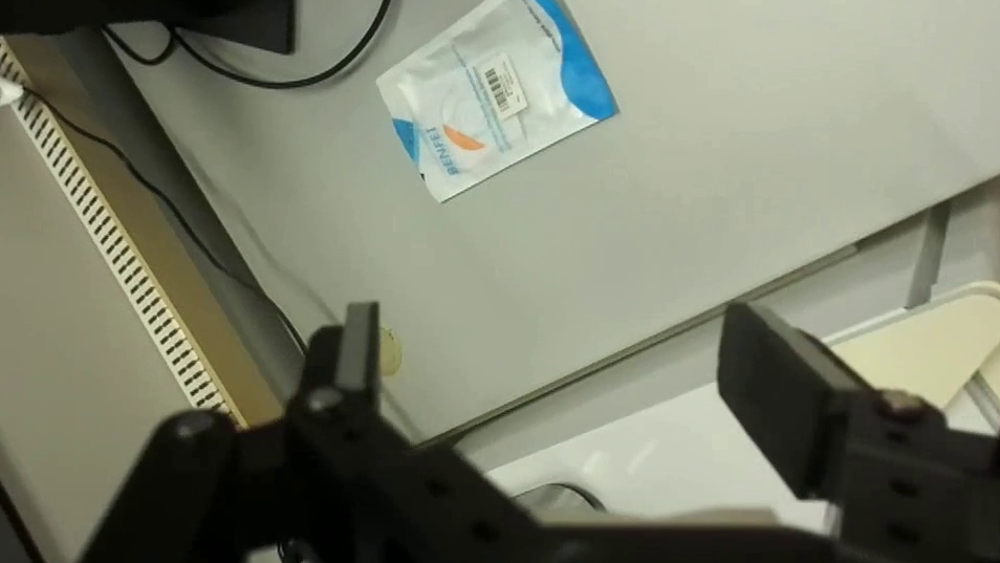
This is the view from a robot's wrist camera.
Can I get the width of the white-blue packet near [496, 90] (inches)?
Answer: 5.3
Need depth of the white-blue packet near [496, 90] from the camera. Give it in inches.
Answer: 26.9
